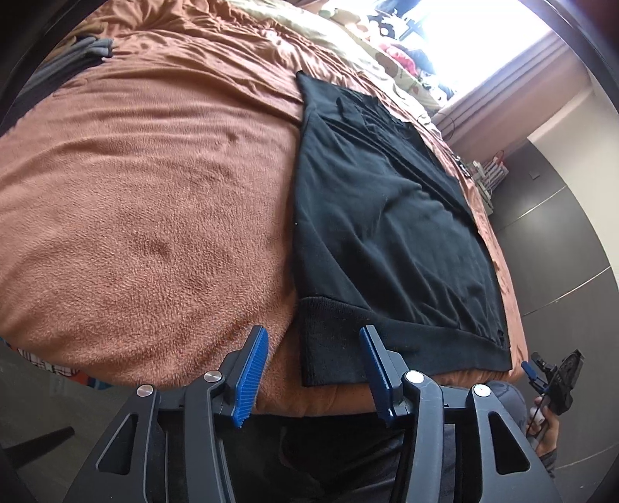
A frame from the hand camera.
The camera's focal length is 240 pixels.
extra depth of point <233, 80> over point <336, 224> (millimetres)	65
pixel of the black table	No black table in this image
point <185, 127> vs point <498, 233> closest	point <185, 127>
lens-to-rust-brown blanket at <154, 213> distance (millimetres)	123
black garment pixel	<387, 231>
